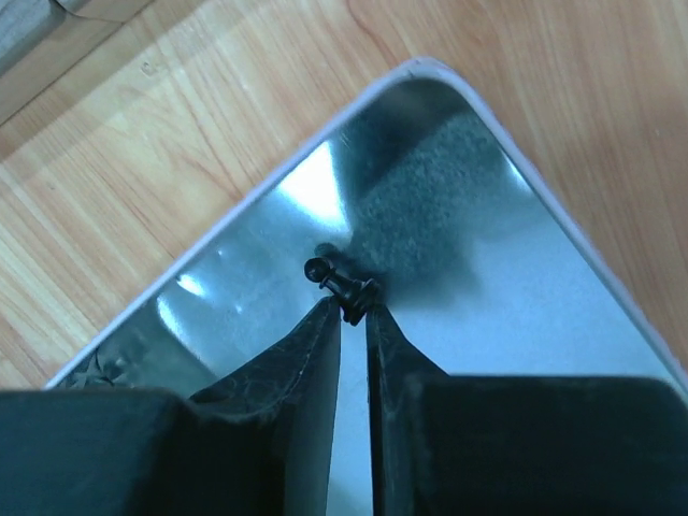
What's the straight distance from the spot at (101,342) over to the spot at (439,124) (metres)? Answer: 0.151 metres
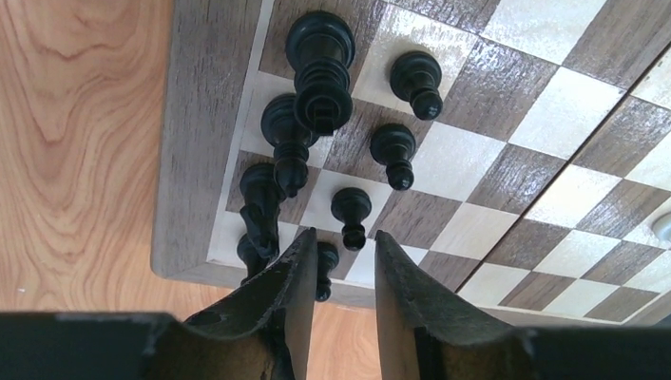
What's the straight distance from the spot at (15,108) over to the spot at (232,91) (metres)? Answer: 0.091 metres
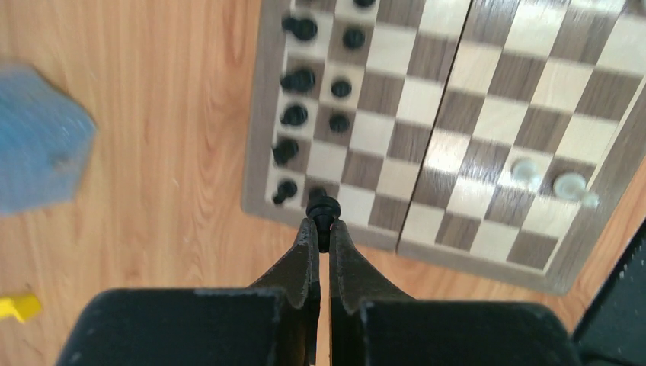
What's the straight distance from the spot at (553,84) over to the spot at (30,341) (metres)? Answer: 0.697 metres
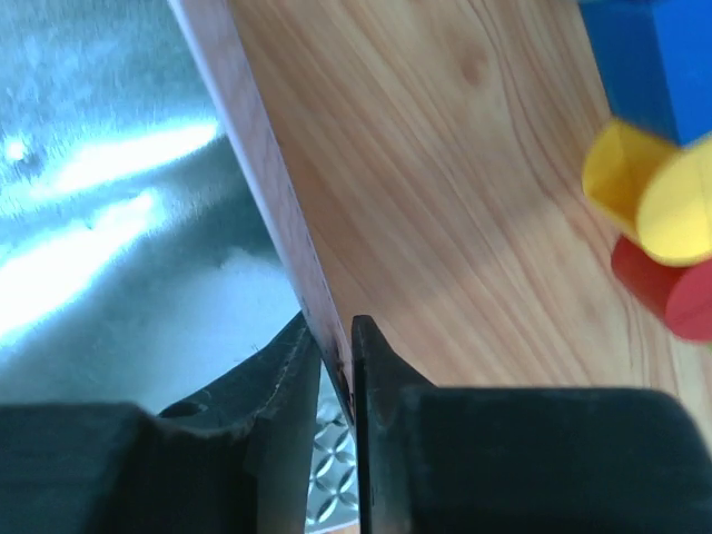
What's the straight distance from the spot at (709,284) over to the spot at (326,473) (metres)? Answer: 0.153 metres
